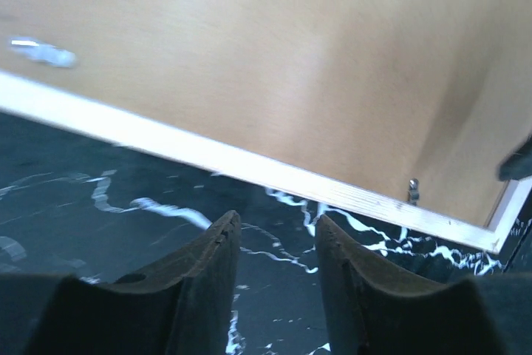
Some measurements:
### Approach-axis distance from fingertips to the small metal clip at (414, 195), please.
Around 0.054 metres forward.

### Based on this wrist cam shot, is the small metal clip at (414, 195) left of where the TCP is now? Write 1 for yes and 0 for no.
0

